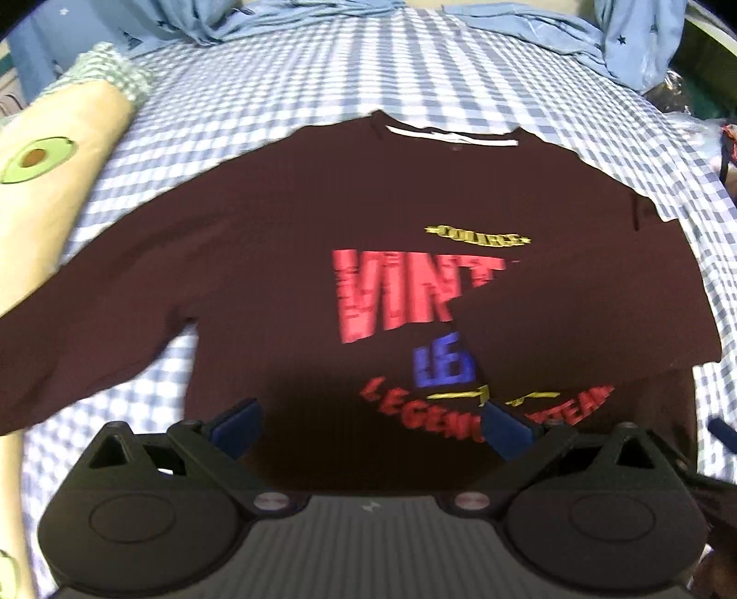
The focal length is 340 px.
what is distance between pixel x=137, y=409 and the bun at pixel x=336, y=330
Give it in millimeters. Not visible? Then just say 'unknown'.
unknown
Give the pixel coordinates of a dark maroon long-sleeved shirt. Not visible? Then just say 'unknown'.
x=286, y=240
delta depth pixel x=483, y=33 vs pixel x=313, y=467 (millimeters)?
383
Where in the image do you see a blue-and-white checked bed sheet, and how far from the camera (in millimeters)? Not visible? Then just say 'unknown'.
x=300, y=78, 490 millimetres
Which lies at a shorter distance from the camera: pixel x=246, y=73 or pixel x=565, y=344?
pixel x=565, y=344
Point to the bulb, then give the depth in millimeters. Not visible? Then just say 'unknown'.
unknown
